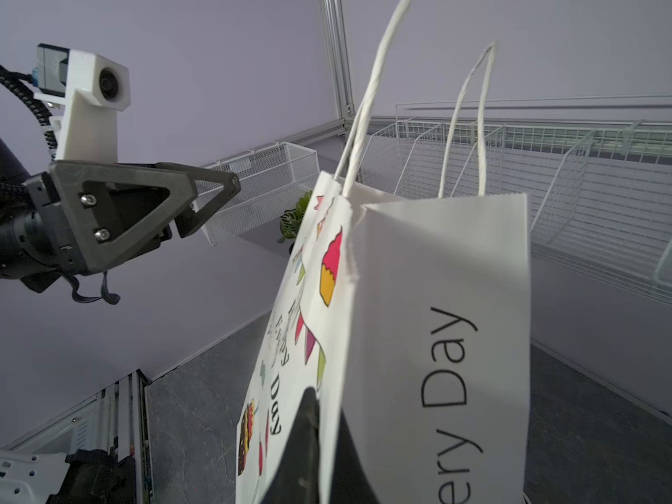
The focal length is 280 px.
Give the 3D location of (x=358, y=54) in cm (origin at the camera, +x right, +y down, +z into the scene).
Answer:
(5.1, -43.1, 65.8)

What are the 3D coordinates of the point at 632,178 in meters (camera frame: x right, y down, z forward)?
(0.368, -0.086, 0.378)

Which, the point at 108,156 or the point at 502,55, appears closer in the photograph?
the point at 108,156

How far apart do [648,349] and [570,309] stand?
0.315 ft

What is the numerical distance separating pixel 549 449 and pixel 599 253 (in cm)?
28.4

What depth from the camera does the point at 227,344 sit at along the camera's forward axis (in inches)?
28.13

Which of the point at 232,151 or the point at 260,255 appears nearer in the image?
the point at 232,151

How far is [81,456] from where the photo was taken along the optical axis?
38.6 cm

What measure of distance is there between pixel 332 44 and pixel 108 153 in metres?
0.648

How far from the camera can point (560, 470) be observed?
0.435 meters

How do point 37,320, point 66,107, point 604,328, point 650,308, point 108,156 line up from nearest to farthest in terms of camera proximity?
point 66,107 → point 108,156 → point 650,308 → point 604,328 → point 37,320

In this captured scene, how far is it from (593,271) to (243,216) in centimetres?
59.0

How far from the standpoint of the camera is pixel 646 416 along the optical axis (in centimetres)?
47.5

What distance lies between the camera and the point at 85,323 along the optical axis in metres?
0.580

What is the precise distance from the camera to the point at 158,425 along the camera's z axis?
56.7cm

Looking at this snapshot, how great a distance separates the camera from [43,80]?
0.154m

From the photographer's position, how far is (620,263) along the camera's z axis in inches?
16.99
